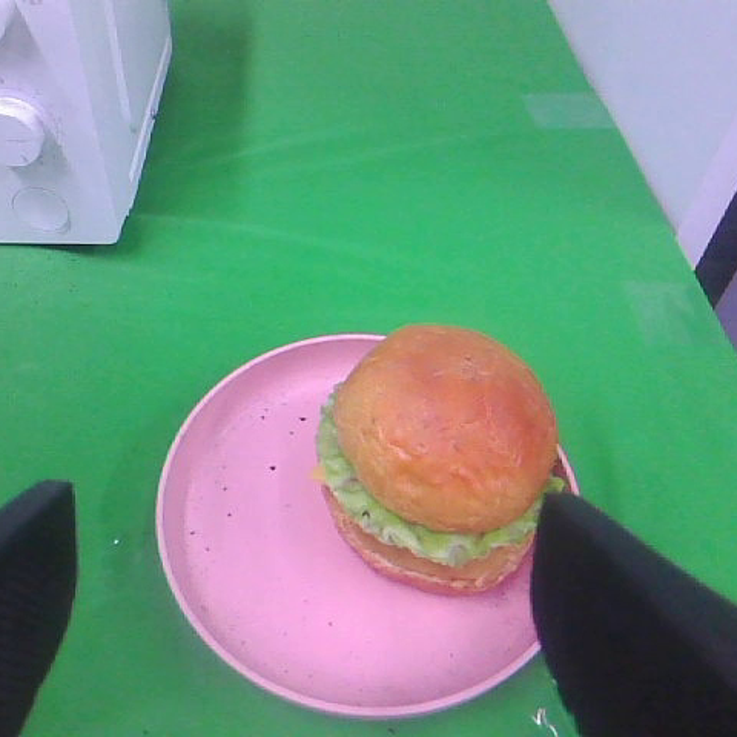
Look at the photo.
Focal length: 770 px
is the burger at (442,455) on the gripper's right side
yes
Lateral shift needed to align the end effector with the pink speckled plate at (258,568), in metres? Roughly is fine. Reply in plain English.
The lateral offset of the pink speckled plate at (258,568) from the gripper fingertips is 0.03 metres to the left.
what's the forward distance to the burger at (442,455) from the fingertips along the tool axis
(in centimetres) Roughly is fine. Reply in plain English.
Measured along the approach axis, the fingertips are short of the burger at (442,455) by 18 centimetres.
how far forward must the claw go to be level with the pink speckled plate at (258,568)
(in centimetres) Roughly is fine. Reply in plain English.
To be level with the pink speckled plate at (258,568), the gripper must still advance 22 centimetres.
